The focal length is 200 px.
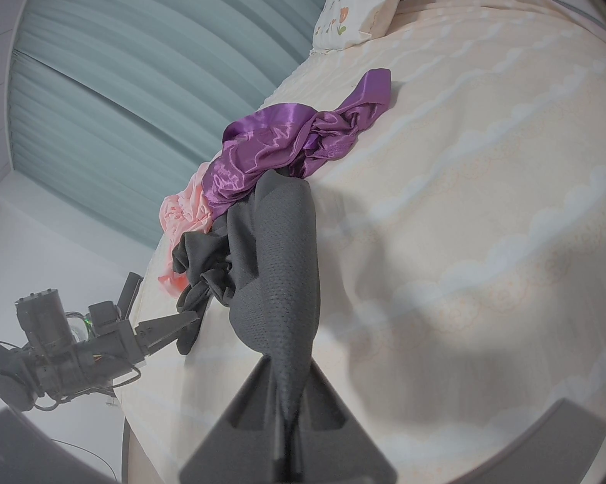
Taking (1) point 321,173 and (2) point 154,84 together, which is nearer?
(1) point 321,173

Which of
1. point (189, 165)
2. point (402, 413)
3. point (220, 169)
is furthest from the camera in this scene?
point (189, 165)

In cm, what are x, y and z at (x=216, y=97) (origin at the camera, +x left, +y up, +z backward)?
(57.6, 102.1, -113.6)

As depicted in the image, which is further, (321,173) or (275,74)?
(275,74)

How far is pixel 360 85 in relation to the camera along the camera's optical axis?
196mm

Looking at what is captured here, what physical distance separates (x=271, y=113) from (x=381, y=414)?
335 millimetres

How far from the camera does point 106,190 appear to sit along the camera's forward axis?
1.545 metres

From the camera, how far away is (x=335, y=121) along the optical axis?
0.691 ft

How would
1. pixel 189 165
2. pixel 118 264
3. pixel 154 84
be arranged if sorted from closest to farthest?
pixel 154 84 → pixel 189 165 → pixel 118 264

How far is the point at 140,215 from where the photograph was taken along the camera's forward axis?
1.915 m

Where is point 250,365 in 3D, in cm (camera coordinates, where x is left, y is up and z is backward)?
(4.6, -11.3, -16.0)

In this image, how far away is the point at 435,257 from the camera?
4.19 inches

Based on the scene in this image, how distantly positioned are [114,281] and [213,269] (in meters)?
3.008

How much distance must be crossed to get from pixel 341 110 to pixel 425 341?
0.234 meters

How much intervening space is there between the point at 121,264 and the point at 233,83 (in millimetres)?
2496

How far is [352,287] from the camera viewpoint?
13.5 centimetres

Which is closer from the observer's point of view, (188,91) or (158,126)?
(188,91)

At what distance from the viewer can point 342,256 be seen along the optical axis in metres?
0.154

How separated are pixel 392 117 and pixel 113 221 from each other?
3.087m

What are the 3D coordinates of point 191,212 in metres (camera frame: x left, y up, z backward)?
(0.182, 0.050, -0.296)

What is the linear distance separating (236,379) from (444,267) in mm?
196

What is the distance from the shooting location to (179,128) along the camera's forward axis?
1.260m

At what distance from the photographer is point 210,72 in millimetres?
993
